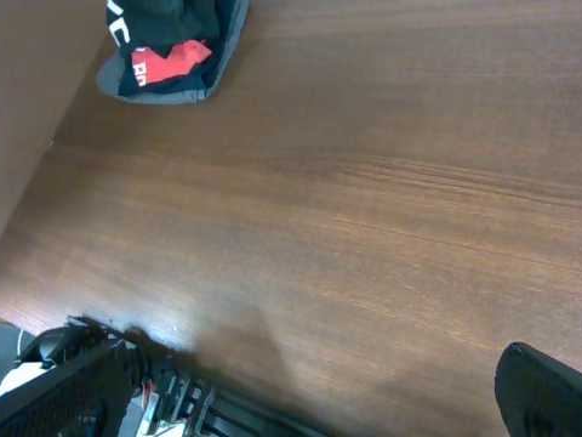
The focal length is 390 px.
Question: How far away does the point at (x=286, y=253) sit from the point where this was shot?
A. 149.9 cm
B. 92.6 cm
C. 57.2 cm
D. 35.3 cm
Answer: C.

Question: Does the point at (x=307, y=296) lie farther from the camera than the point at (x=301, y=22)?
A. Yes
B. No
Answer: B.

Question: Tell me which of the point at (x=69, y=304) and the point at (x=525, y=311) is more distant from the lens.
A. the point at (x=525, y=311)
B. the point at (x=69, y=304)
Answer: B.

